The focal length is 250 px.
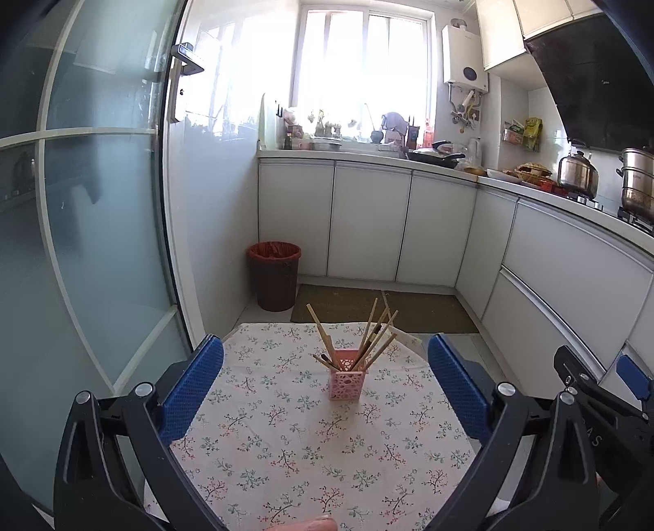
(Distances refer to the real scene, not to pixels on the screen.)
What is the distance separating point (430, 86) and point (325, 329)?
1.915m

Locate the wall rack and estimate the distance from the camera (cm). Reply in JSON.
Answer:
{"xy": [511, 136], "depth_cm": 113.4}

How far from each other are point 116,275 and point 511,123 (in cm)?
205.5

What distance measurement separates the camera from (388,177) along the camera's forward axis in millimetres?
1199

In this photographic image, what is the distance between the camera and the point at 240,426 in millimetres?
415

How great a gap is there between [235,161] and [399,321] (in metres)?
1.078

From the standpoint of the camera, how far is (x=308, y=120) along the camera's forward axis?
1610 mm

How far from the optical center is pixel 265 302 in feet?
4.057

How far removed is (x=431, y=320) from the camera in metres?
1.243

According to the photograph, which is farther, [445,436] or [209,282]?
[209,282]

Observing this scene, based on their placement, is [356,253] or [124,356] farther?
[356,253]

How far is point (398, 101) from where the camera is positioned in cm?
155.6

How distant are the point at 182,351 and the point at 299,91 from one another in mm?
1881

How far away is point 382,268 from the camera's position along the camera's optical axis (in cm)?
141.7

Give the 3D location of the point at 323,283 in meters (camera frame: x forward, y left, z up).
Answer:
(1.490, 0.025, -0.094)

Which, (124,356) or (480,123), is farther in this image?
(480,123)

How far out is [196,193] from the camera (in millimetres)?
680

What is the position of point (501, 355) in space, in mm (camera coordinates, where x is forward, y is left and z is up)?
(891, -786, -399)
